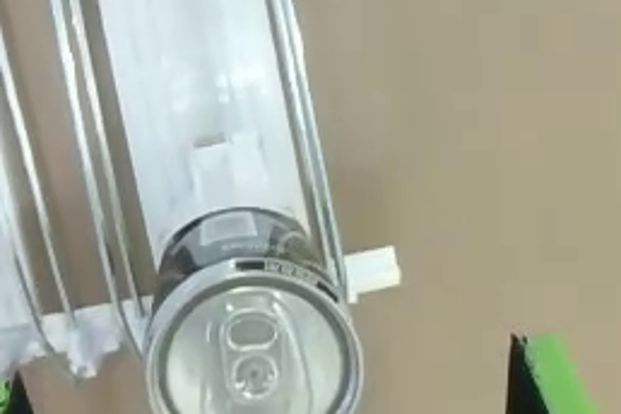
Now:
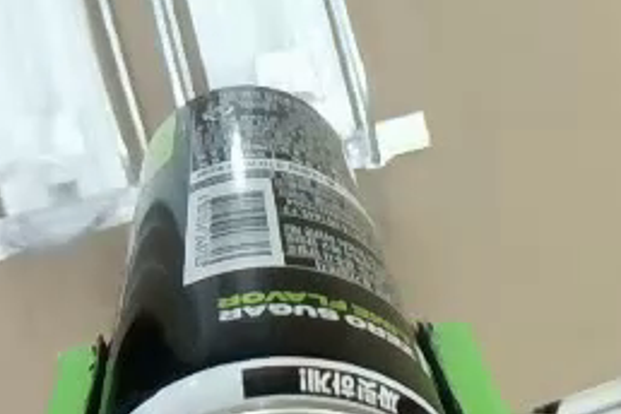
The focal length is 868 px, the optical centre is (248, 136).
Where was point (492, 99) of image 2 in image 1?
[481, 218]
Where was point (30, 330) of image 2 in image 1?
out of view
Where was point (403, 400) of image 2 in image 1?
moved
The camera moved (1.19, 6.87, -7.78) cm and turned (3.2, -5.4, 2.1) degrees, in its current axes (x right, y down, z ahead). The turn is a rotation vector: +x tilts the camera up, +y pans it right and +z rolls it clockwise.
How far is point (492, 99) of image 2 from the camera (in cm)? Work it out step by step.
Match in image 1: (481, 218)
Lens distortion: small
Corrected for the turn = (481, 218) rotated by (-3.2, 5.4, -2.1) degrees = (577, 260)
Parallax in y = 260 − 99 = 161 px
Pixels from centre = 260 − 136 = 124 px
Depth = (focal length × move down − pixels from centre × move ahead) / parallax = (868 × 6.87 − 124 × (-7.78)) / 161 = (5963.16 − (-964.72)) / 161 = 6927.88 / 161 = 43.0 cm
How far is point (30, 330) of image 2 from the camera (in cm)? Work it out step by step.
Match in image 1: out of view, so can't triangulate
Depth ≈ 43.9 cm
